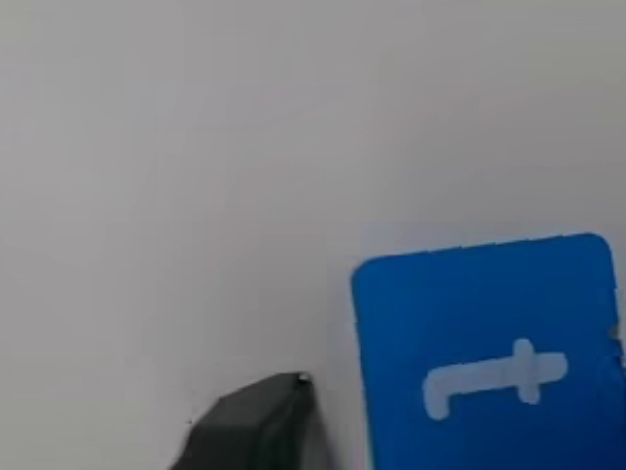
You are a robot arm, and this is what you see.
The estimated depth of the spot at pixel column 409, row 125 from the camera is 12.6 centimetres.
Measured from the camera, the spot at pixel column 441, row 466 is 9.2 centimetres away.
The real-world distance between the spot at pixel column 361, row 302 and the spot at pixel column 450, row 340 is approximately 1.1 centimetres.
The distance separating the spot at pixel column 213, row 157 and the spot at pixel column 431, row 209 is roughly 3.3 centimetres.
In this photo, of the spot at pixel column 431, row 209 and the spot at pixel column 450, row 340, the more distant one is the spot at pixel column 431, row 209.
